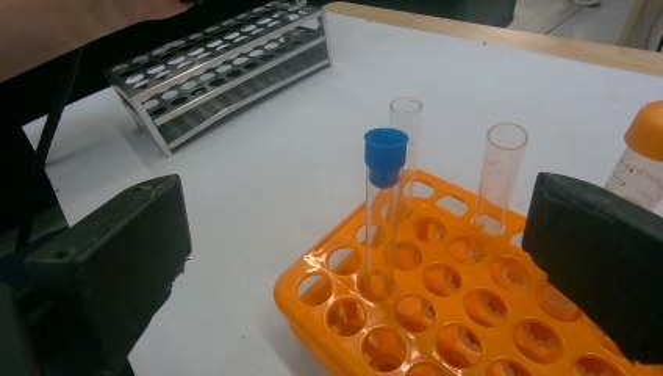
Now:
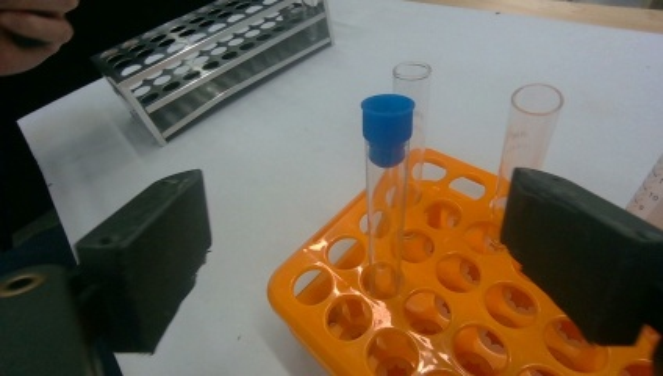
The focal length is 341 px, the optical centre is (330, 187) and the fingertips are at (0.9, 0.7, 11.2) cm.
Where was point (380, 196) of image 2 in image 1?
[376, 211]
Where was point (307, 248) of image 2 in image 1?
[309, 255]
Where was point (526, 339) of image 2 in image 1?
[497, 336]
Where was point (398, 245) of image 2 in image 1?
[390, 255]
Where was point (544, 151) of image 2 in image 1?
[515, 177]
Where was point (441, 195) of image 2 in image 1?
[429, 211]
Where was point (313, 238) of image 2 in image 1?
[315, 247]
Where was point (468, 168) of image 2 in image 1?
[453, 188]
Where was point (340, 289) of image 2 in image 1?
[338, 292]
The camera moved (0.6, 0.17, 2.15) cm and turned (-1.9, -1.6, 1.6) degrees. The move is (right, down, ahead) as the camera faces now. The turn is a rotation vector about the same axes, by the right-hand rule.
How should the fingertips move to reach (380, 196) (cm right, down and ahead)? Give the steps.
Match in image 1: (376, 211)
Lens distortion: small
Corrected for the turn = (376, 211) rotated by (1.9, 1.6, -1.6) degrees = (386, 198)
Disparity in x = 386 - 380 = 6 px, too small to triangulate
Depth by eye ≈ 12.1 cm
Right of the camera = (x - centre x) × depth / focal length = (380 - 330) × 12.1 / 341 = 1.8 cm
Down from the camera = (y - centre y) × depth / focal length = (196 - 187) × 12.1 / 341 = 0.3 cm
From the fingertips = (right, down, depth) - fingertips = (1.8, 0.3, 12.1) - (0.9, 0.7, 11.2) = (0.9, -0.4, 0.9) cm
Between the fingers? maybe
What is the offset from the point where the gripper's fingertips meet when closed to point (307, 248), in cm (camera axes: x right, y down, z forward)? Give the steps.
Match in image 1: (309, 255)
Lens distortion: small
Corrected for the turn = (309, 255) rotated by (1.9, 1.6, -1.6) degrees = (320, 244)
Disparity in x = 320 - 307 = 13 px
Pixels from centre = 320 - 330 = -10 px
Depth = (focal length × move right - pixels from centre × move ahead) / disparity = (341 × 0.6 - (-10) × 2.15) / 13 = (204.6 - (-21.5)) / 13 = 226.1 / 13 = 17.4 cm
Right of the camera = (x - centre x) × depth / focal length = (307 - 330) × 17.4 / 341 = -1.2 cm
Down from the camera = (y - centre y) × depth / focal length = (248 - 187) × 17.4 / 341 = 3.1 cm
From the fingertips = (right, down, depth) - fingertips = (-1.2, 3.1, 17.4) - (0.9, 0.7, 11.2) = (-2.1, 2.4, 6.2) cm
Between the fingers? no
